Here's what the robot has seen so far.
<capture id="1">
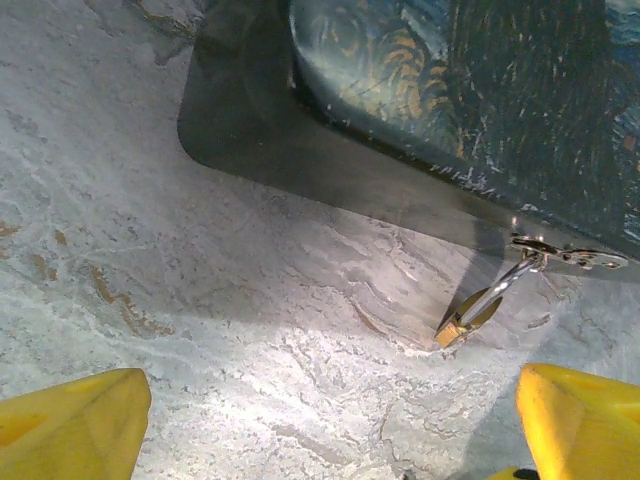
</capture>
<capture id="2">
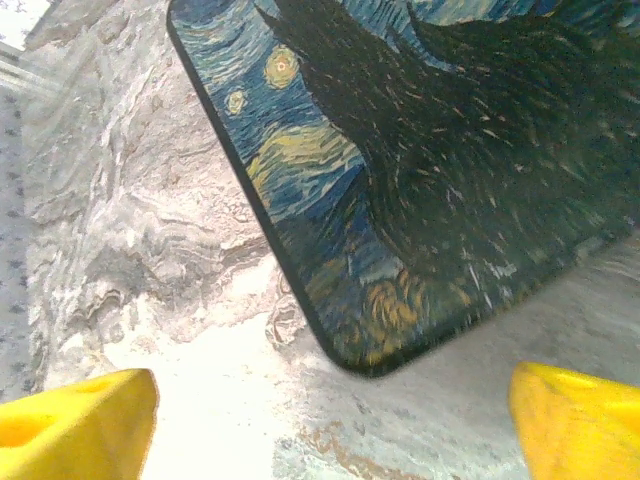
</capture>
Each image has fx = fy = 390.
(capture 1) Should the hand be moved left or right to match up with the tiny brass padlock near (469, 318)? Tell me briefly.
Looks like right.
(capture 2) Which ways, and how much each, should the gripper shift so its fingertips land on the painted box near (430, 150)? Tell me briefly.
About 2.5 cm right, 4.9 cm up and 3.1 cm forward.
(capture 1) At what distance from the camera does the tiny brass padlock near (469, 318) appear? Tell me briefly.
16.8 cm.
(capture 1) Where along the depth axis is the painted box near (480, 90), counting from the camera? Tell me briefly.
It's 7.8 cm away.
